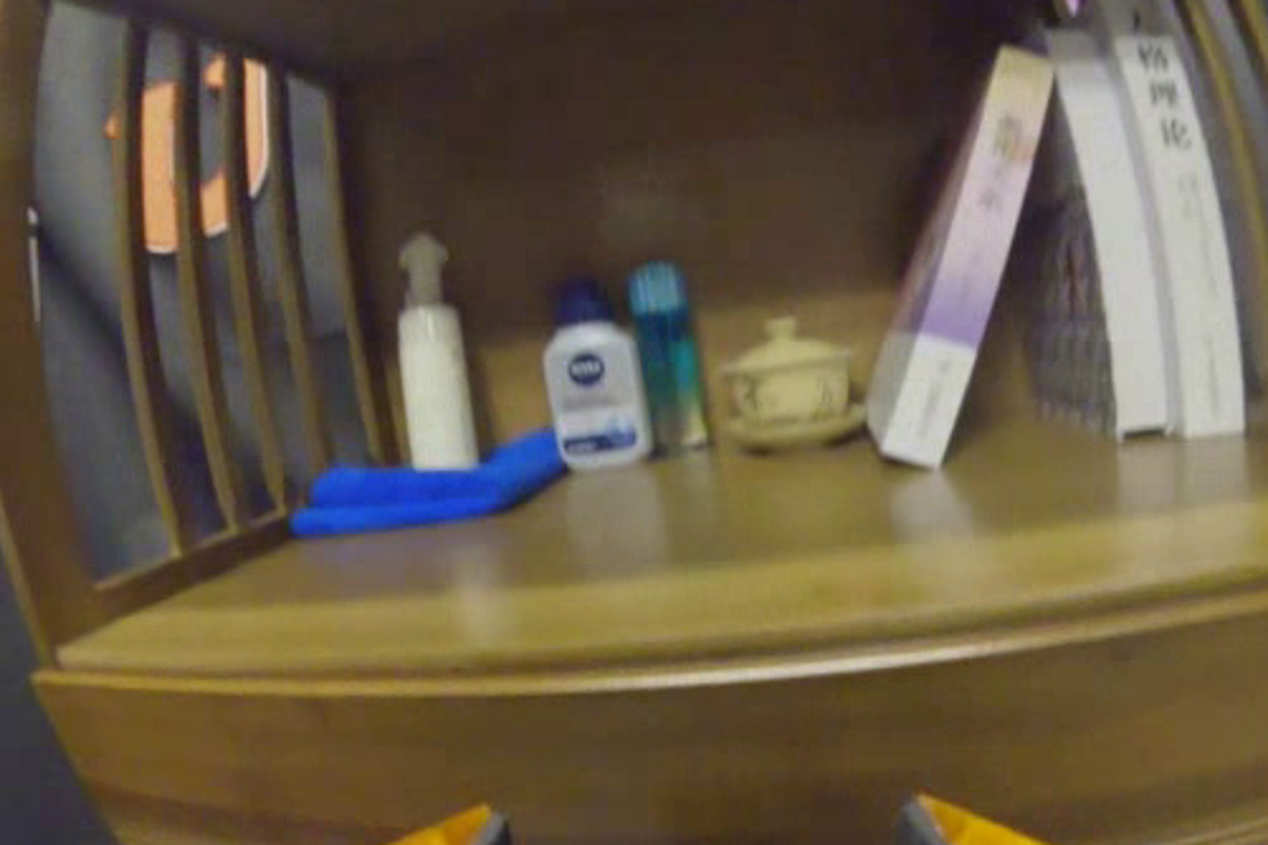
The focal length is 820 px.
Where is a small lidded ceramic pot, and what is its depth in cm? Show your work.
Location: (790, 380)
Edges: (720, 393), (850, 373)
Size in pixels = √((850 − 720)² + (393 − 373)²) = 132 px
Physical size ≈ 8.5 cm
Distance from the camera = focal length × physical size ÷ size in pixels = 820 × 8.5 ÷ 132 = 52.8 cm
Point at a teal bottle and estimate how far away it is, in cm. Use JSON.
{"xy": [666, 357], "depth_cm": 55.8}
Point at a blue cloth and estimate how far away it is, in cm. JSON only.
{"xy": [423, 489], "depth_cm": 46.0}
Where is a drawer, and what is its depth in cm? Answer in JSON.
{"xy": [790, 777], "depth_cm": 20.4}
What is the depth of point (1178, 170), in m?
0.333
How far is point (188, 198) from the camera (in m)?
0.376
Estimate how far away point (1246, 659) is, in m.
0.183
